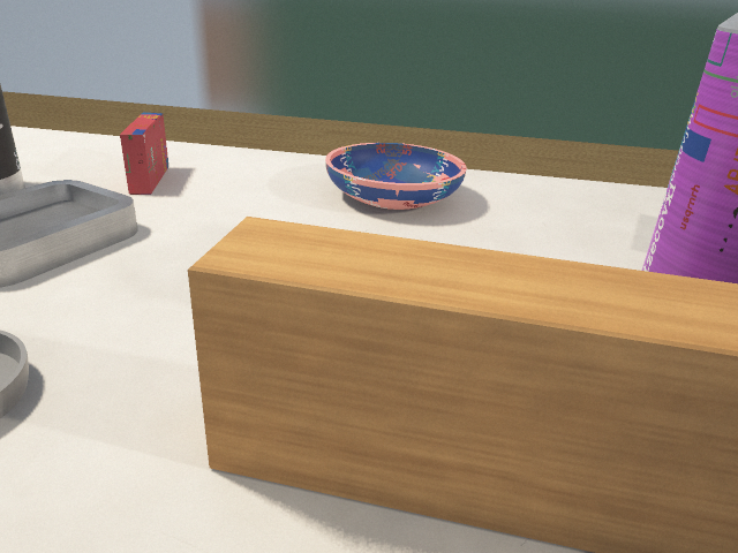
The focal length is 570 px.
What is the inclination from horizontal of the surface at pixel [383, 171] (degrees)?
36 deg
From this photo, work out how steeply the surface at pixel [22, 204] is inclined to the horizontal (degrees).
89 deg
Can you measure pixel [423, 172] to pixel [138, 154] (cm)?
19.6 centimeters
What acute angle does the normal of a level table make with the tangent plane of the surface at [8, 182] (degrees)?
0 deg
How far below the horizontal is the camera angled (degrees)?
28 deg
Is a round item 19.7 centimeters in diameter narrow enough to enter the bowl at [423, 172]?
no
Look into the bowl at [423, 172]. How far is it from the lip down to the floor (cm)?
2.2 centimeters
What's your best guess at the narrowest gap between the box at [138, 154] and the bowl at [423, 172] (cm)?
11.5 centimeters
